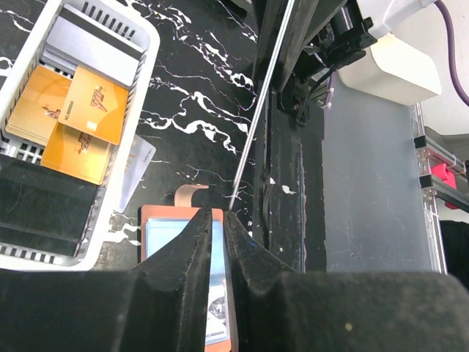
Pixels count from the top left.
Would the orange-gold card at pixel (93, 106) appear on the right or left if this photo were shown unmirrored?
[A] left
[B] right
[A] left
Would lifting the thin credit card at pixel (35, 114) straight up in the picture leave it on the right side of the image?
[A] yes
[B] no
[B] no
